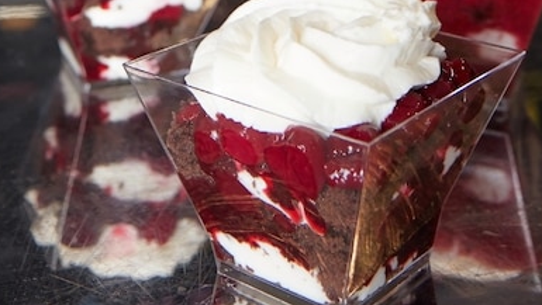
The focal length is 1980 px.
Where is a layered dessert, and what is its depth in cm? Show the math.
Pixel: (321, 134)
Endpoints: (183, 179), (513, 72)
Size in pixels = sqrt((513 - 183)^2 + (179 - 72)^2) = 347 px
Real size: about 9.3 cm
Depth = focal length * real size / size in pixels = 1980 * 9.3 / 347 = 53.1 cm
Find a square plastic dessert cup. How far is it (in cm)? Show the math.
Pixel: (320, 183)
Endpoints: (185, 186), (455, 180)
Size in pixels = sqrt((455 - 185)^2 + (186 - 180)^2) = 270 px
Real size: about 7.3 cm
Depth = focal length * real size / size in pixels = 1980 * 7.3 / 270 = 53.5 cm
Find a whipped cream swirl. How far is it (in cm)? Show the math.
Pixel: (317, 58)
Endpoints: (185, 78), (432, 38)
Size in pixels = sqrt((432 - 185)^2 + (78 - 38)^2) = 250 px
Real size: about 6.8 cm
Depth = focal length * real size / size in pixels = 1980 * 6.8 / 250 = 53.9 cm
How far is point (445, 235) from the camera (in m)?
0.588
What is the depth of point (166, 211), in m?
0.609
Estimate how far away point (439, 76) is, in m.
0.551
